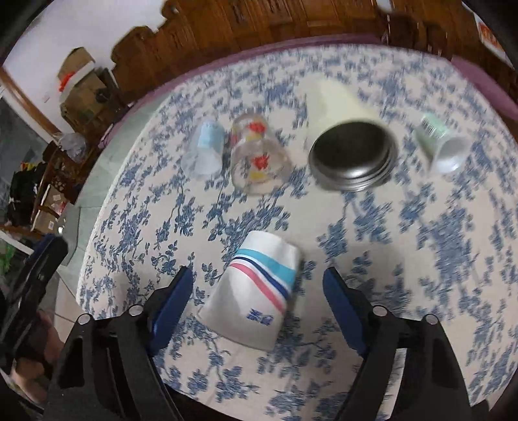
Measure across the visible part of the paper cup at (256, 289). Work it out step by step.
Real size ≈ 5.5 cm
Edges: (223, 273), (287, 304)
Apparent size = sqrt((287 - 223)^2 + (304 - 273)^2) = 71 px
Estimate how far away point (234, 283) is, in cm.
14.0
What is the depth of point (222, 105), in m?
0.383
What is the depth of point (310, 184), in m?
0.223
